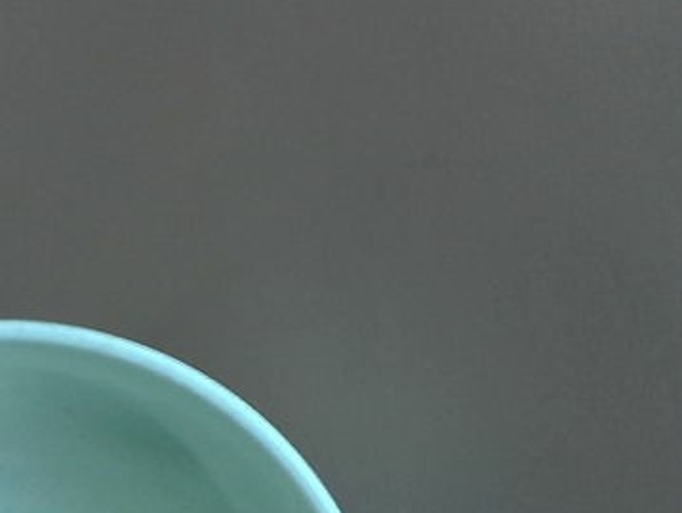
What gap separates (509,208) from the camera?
0.170 meters

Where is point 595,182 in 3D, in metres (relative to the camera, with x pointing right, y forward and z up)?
(0.047, 0.166, 0.014)

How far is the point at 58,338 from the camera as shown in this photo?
0.545ft

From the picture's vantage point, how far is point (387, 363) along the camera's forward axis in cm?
17.5

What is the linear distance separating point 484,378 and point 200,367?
5.9cm

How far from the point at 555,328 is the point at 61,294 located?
0.105 meters

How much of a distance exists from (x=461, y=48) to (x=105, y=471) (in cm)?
10.9

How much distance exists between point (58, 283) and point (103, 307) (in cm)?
1.2

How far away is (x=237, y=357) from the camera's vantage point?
182 mm

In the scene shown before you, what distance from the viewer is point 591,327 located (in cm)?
16.6

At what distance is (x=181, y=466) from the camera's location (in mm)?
175

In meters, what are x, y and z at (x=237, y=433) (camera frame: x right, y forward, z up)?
(-0.020, 0.173, -0.035)

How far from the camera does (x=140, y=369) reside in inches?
6.70

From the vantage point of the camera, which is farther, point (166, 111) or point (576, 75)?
point (166, 111)

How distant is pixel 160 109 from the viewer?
0.187 m

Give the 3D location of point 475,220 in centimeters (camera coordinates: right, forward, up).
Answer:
(2.6, 17.1, 0.7)

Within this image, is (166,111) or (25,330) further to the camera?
(166,111)

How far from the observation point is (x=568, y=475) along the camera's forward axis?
0.548 feet

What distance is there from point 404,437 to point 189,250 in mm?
59

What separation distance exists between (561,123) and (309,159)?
0.050 meters
